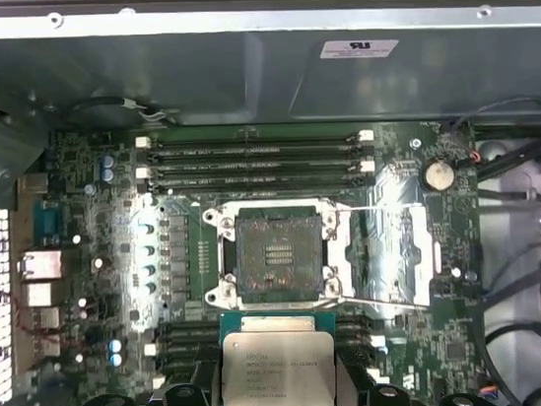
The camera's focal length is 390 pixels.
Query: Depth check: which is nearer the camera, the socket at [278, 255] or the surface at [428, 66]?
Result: Of the socket at [278, 255] and the surface at [428, 66], the lower depth value goes to the surface at [428, 66].
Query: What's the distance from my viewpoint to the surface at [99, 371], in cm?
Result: In camera coordinates, the surface at [99, 371] has a depth of 26.0 cm.
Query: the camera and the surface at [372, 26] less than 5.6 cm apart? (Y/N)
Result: N
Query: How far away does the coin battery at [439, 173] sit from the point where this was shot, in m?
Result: Along the camera's viewing axis, the coin battery at [439, 173] is 0.276 m out.
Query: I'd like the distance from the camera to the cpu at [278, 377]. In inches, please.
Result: From the viewpoint of this photo, the cpu at [278, 377] is 5.8 in away.
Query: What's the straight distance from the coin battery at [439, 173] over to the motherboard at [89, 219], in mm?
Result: As the crow flies, the coin battery at [439, 173] to the motherboard at [89, 219] is 246 mm.
